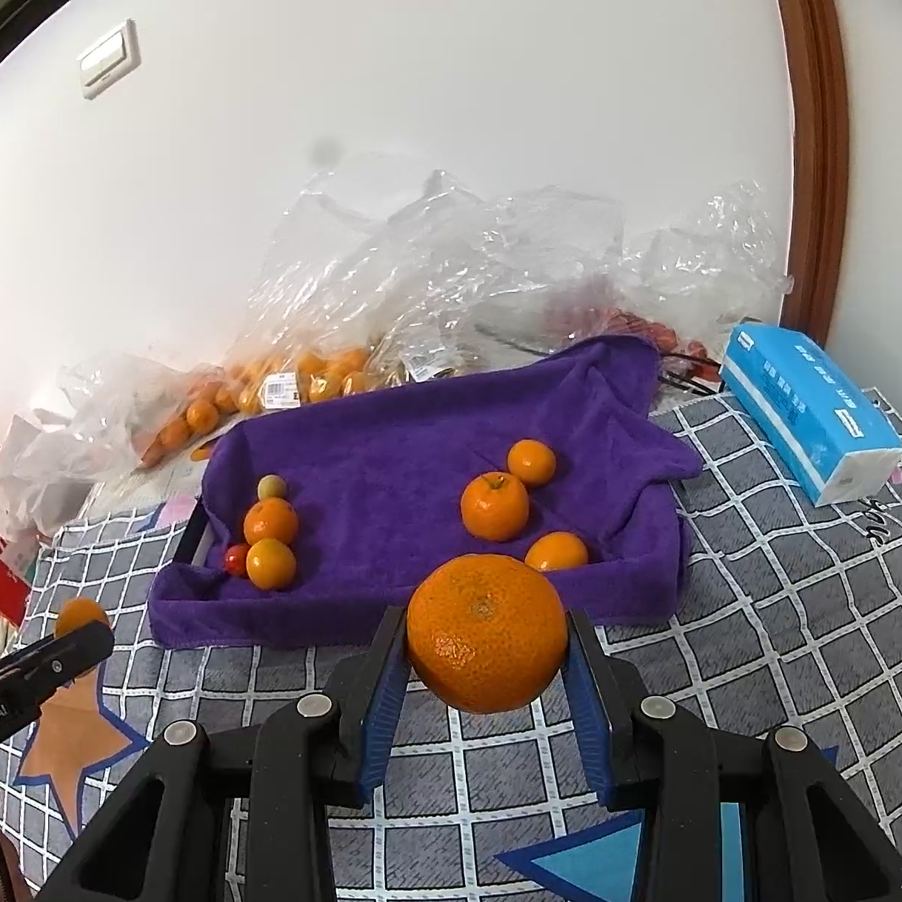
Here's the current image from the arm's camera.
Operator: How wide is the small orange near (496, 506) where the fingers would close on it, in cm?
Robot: 4.1 cm.
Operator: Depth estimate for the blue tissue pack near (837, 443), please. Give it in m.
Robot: 0.225 m.
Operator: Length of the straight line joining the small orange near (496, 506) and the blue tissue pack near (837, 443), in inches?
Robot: 8.9 in.
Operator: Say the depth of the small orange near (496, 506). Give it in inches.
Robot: 10.5 in.
